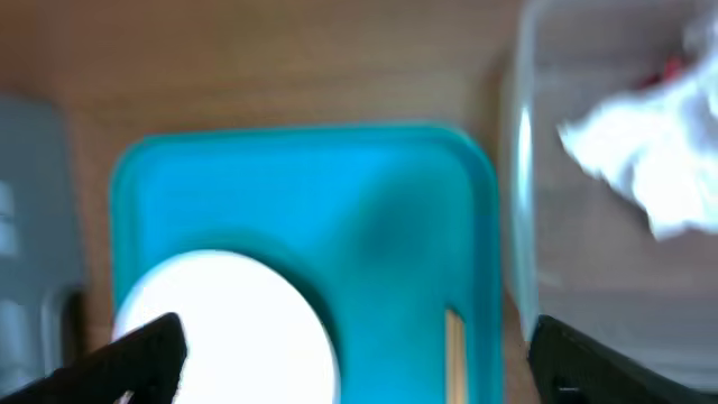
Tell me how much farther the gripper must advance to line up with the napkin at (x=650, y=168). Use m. 0.145
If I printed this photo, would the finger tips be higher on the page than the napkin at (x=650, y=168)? no
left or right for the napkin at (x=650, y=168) right
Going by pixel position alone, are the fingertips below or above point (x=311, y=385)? above
